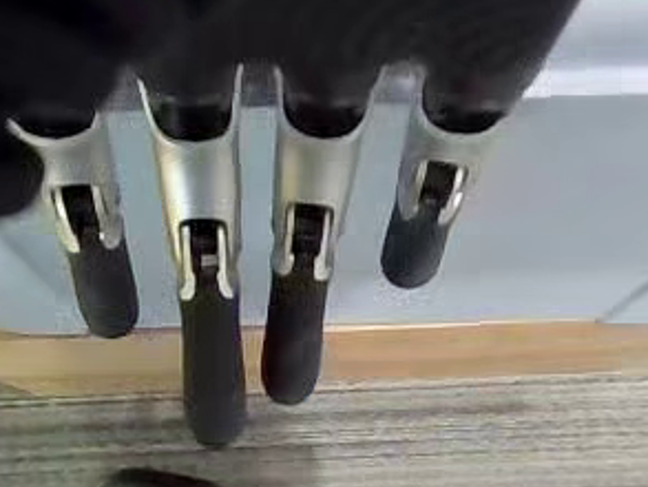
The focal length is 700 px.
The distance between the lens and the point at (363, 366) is 56 cm.
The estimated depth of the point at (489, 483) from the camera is 59 cm.
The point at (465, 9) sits 7 cm from the camera.
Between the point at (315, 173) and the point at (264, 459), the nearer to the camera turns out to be the point at (315, 173).
